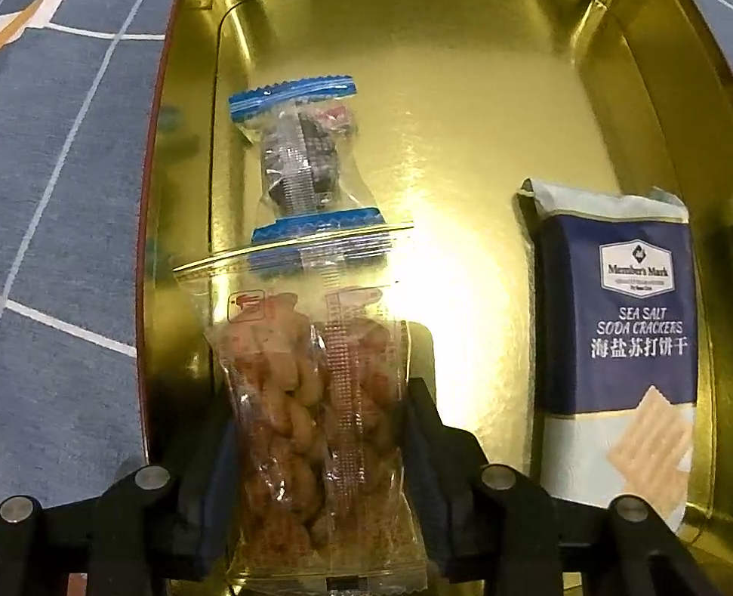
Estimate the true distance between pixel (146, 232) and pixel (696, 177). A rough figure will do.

around 18cm

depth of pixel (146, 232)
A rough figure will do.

around 9cm

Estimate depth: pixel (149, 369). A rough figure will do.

around 9cm

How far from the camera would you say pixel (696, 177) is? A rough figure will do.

around 14cm

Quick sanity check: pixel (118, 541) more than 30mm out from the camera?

yes

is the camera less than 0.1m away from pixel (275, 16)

no

